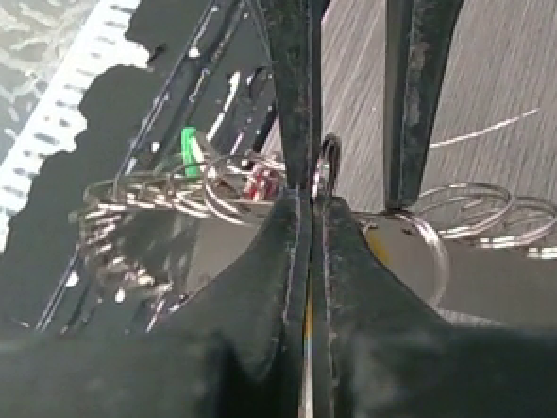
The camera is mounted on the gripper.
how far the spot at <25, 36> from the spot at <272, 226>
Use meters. 0.359 m.
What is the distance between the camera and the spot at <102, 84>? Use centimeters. 41.4 cm.
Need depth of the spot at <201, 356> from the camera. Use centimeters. 4.1 cm.
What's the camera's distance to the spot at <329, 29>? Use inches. 16.0 in.
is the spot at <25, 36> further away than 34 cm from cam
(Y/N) Y.
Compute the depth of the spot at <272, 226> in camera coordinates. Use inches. 4.9 in.
